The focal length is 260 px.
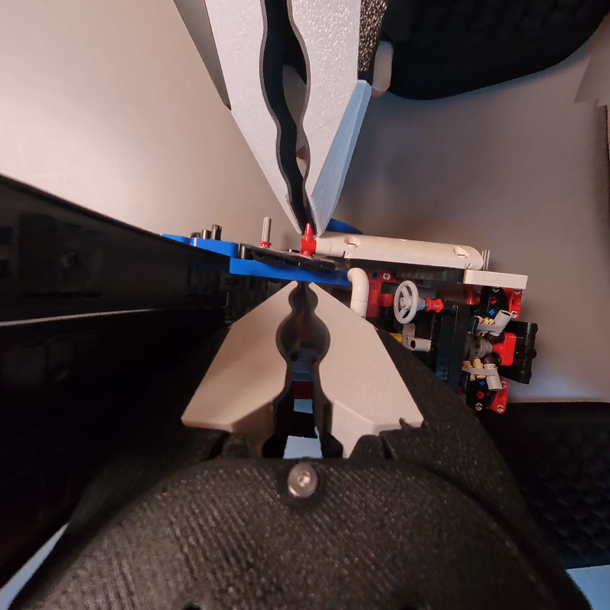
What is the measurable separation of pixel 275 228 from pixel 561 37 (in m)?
0.239

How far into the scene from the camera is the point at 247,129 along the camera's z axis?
0.115 m

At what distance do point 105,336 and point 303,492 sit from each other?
0.191 feet

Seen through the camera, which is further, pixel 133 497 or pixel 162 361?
pixel 162 361

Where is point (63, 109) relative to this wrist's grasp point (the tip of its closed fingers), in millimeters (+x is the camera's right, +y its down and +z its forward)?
(-149, -106, 5)

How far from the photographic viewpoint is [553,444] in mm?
191

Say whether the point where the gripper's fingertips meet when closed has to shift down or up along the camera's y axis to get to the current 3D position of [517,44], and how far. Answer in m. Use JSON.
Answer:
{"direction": "up", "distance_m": 0.162}

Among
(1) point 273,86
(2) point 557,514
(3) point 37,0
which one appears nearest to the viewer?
(1) point 273,86

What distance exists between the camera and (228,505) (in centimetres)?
4.7

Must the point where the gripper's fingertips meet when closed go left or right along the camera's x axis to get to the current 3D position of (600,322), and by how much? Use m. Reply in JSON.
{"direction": "right", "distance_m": 0.246}

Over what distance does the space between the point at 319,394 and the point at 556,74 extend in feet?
0.992

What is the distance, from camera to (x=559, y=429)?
0.629ft

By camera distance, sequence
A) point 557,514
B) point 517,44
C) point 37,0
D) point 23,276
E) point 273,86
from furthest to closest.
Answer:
point 557,514 → point 517,44 → point 37,0 → point 273,86 → point 23,276

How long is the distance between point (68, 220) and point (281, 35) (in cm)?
11.1

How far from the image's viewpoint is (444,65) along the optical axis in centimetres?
17.1

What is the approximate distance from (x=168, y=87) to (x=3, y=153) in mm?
107

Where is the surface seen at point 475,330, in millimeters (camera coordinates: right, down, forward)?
(103, 16, 155)

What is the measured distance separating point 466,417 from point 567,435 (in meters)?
0.212

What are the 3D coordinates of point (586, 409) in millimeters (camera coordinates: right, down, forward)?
(224, 83, 204)

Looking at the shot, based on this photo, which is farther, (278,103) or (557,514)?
(557,514)

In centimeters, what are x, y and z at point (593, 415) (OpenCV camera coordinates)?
(22.3, 8.5, 19.8)

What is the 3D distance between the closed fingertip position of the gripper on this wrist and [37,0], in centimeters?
23.2

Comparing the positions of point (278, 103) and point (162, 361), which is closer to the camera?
point (162, 361)

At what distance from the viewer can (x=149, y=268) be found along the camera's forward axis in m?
0.076

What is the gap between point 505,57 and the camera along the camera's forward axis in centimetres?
17.6

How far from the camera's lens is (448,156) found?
0.190 m

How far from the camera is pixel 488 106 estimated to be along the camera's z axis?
0.629 feet
